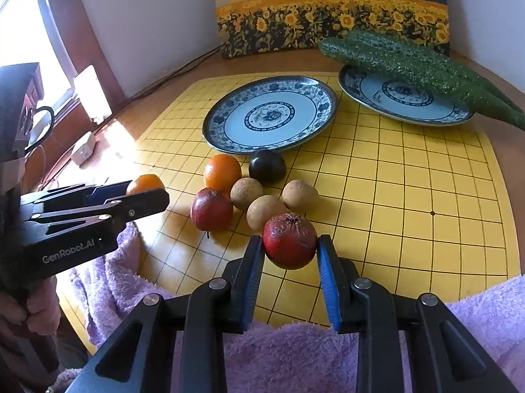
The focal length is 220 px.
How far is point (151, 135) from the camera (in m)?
0.275
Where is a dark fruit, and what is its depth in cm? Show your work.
Pixel: (268, 168)
Edges: (248, 167), (286, 167)
Size in pixels = 286 − 248 = 38 px
Physical size ≈ 2.9 cm
Distance = focal length × physical size ÷ size in pixels = 220 × 2.9 ÷ 38 = 16.8 cm
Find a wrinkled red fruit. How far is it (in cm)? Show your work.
Pixel: (290, 237)
Edges: (289, 212), (289, 269)
Size in pixels = 269 − 212 = 57 px
Physical size ≈ 3.0 cm
Distance = focal length × physical size ÷ size in pixels = 220 × 3.0 ÷ 57 = 11.6 cm
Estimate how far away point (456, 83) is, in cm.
16.6
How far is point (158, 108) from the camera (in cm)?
33.9
